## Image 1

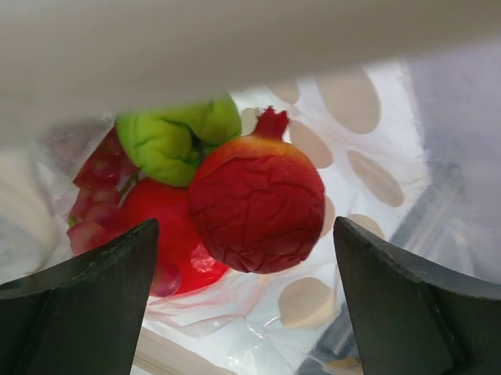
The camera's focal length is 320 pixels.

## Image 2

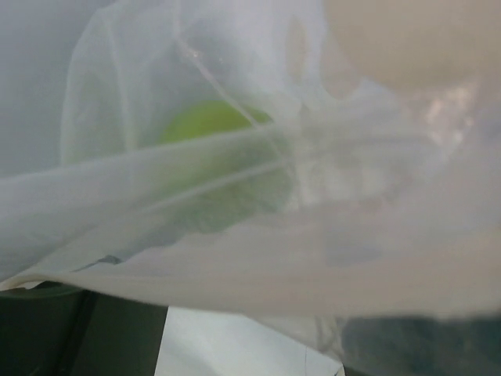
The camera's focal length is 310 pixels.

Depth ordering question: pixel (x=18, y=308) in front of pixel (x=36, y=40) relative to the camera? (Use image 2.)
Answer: Yep.
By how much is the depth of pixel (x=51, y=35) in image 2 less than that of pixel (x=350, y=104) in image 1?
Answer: 196 mm.
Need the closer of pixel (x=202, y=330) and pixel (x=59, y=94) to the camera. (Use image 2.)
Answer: Pixel (x=59, y=94).
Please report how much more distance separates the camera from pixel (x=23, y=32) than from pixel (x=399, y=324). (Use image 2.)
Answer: 79 mm.
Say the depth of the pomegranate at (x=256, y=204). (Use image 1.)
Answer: 130 mm.
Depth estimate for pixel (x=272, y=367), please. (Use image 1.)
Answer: 345 mm.
